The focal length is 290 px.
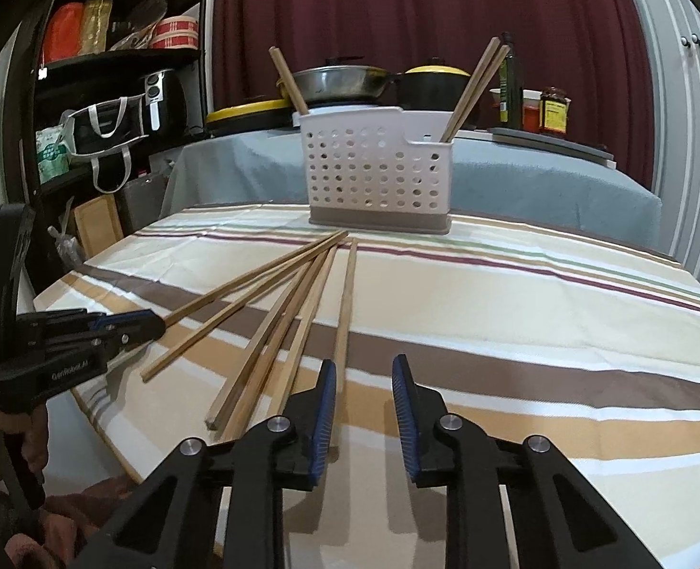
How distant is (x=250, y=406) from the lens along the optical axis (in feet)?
0.438

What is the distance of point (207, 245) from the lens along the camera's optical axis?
1.172 feet

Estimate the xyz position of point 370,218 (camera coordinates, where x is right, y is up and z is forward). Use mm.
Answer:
(24, 80, 349)

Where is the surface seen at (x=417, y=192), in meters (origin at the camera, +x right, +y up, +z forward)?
(0.077, 0.106, 0.318)

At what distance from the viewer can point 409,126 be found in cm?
32.9

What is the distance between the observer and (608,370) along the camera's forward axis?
123 mm

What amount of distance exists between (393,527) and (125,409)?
16.1cm

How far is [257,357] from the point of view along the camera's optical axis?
167 millimetres

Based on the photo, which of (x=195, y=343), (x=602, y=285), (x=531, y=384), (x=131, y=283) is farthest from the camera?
(x=131, y=283)

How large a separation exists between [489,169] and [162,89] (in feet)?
3.703

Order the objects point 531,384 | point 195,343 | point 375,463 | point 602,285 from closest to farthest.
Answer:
point 375,463 → point 531,384 → point 195,343 → point 602,285

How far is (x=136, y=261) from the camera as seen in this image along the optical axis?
0.340 metres

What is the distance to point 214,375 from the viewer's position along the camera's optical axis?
0.509 ft

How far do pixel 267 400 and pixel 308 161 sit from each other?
0.996 feet

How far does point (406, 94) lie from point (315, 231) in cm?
51.5

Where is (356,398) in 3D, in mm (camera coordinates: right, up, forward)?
(3, -56, 137)

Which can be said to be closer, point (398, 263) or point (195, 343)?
point (195, 343)

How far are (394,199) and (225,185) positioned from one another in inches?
23.20

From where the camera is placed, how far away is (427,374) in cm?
14.7

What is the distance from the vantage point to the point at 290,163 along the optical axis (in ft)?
2.037

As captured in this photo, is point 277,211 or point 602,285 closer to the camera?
point 602,285

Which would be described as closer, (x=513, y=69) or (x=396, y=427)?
(x=396, y=427)

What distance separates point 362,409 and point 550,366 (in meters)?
0.112
